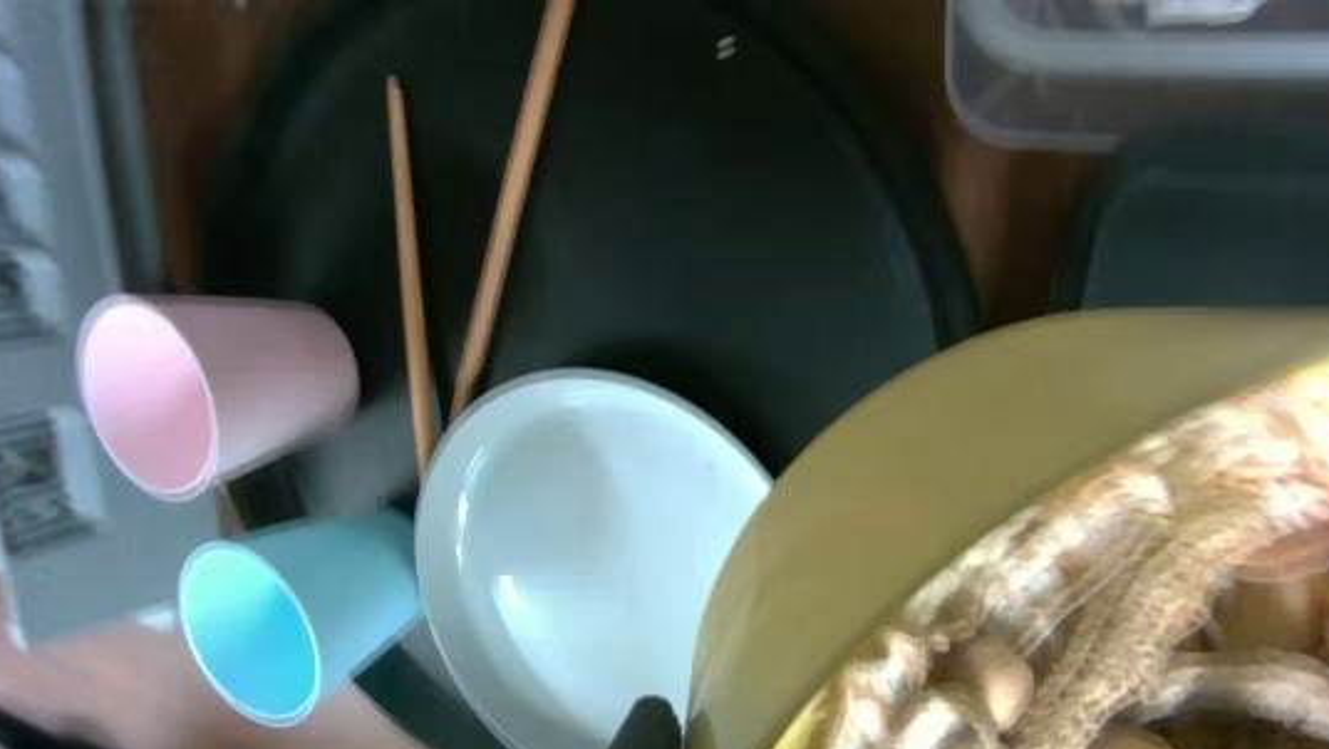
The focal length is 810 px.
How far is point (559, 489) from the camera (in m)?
0.34
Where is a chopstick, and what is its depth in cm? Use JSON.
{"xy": [529, 122], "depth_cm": 30.2}
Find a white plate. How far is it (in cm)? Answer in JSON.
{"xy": [596, 492], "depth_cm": 33.1}
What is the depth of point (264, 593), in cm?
35.1
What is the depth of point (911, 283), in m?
0.26
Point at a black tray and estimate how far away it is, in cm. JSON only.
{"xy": [737, 271], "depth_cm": 28.5}
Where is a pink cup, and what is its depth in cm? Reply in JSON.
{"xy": [214, 373], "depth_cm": 29.3}
